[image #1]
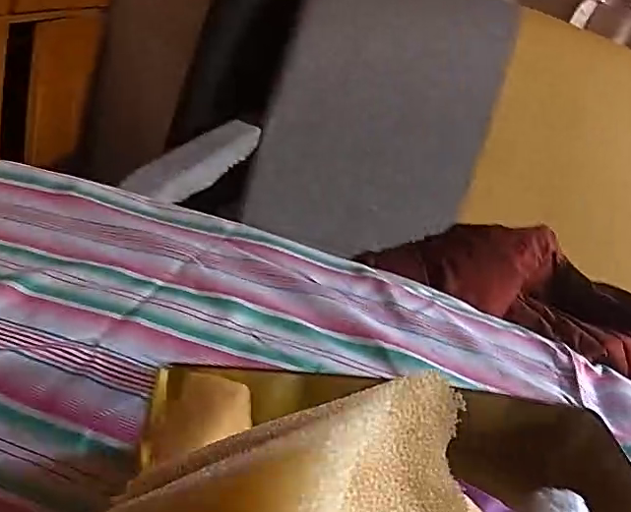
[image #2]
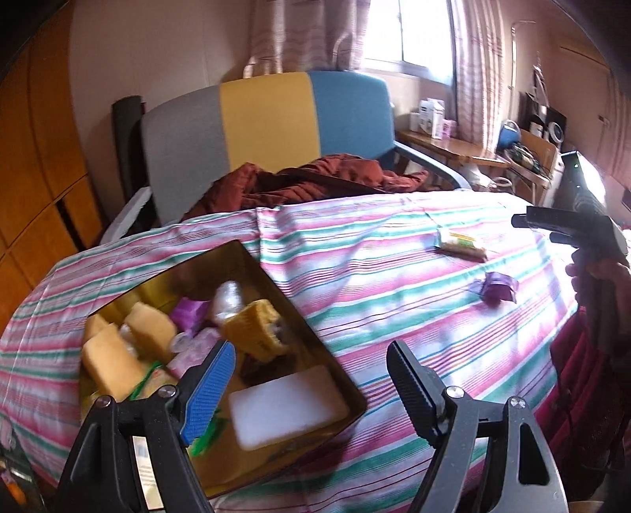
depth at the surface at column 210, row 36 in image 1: 115.3cm
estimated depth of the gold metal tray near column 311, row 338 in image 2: 22.5cm
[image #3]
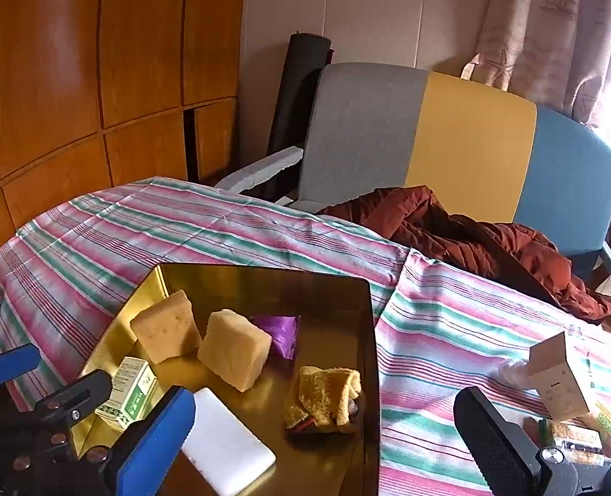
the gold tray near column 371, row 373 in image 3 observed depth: 26.2cm
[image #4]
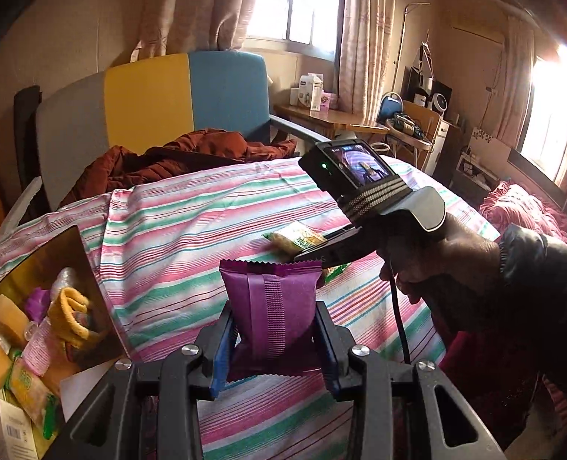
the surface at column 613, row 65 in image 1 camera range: 98.5cm
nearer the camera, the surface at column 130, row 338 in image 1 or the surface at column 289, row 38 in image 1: the surface at column 130, row 338 in image 1
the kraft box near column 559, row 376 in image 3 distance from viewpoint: 22.2cm
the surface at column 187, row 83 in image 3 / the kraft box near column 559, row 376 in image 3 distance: 140.4cm
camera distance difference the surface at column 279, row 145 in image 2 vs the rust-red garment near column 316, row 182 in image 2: 28.3cm
